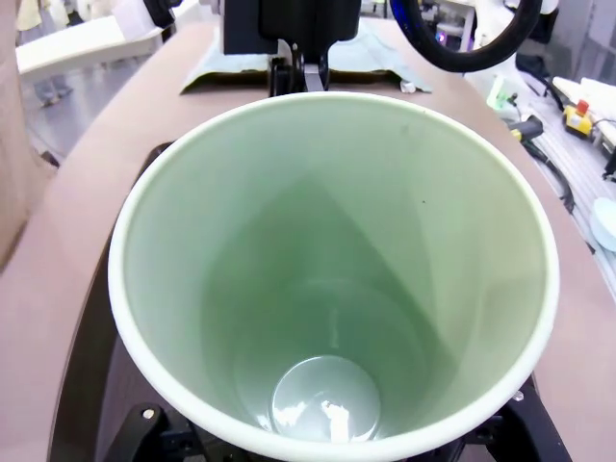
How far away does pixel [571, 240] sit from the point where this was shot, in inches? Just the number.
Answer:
11.3
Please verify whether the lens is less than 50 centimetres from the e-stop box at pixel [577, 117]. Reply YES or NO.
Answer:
NO.
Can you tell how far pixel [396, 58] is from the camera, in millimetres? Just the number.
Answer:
574
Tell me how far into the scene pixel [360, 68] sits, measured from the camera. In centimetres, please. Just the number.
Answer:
49.1
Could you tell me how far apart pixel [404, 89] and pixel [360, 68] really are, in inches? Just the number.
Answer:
3.0
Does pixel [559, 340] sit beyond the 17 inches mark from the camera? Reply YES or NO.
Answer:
NO.
